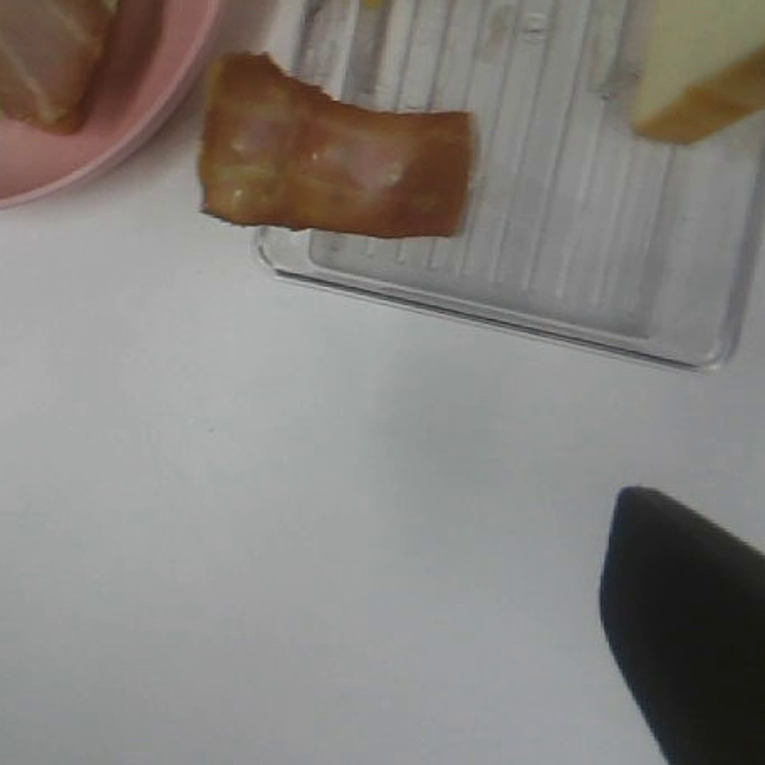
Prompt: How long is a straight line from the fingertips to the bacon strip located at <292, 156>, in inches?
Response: 5.8

